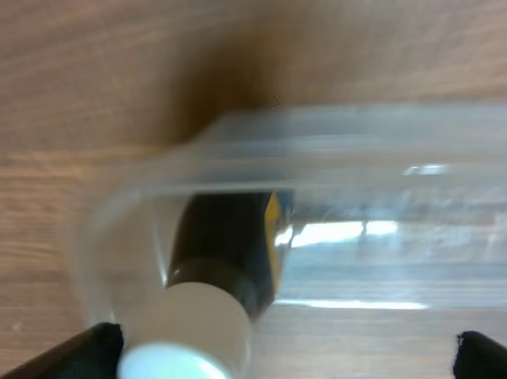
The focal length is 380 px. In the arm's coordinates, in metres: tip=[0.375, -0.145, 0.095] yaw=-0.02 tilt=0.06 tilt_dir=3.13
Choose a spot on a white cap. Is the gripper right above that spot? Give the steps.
White cap: at (183, 362)
Where the gripper would land: (298, 186)
Error right in the picture ≈ -0.021 m
Error up in the picture ≈ 0.006 m, ignoring height (the point only appears below the landing spot because of the viewpoint)
Picture right, in the arm's axes = (cos(yaw), sin(yaw)) = (cos(-0.02), sin(-0.02)) = (1.000, -0.020)
Picture up, in the arm's axes = (-sin(yaw), cos(yaw)) = (0.020, 1.000)
Move = error right × picture right + error up × picture up = -0.021 × (1.000, -0.020) + 0.006 × (0.020, 1.000) = (-0.021, 0.006) m
New position = tip + move = (0.375, -0.145) + (-0.021, 0.006) = (0.354, -0.139) m
Length of the move = √((-0.021)² + 0.006²) = 0.022 m
Lined up (within 0.02 m)? 0.022 ≥ 0.02, so no
